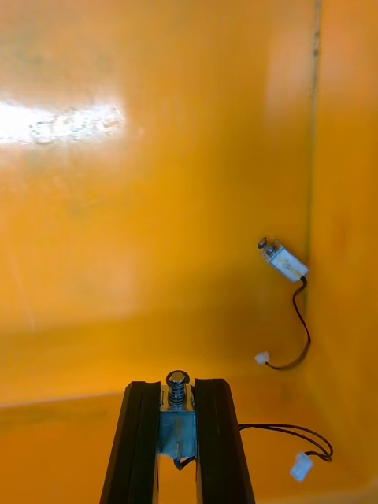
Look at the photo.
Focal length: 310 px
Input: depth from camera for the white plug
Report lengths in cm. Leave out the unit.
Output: 14.2
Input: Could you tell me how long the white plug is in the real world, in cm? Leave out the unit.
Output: 1.3
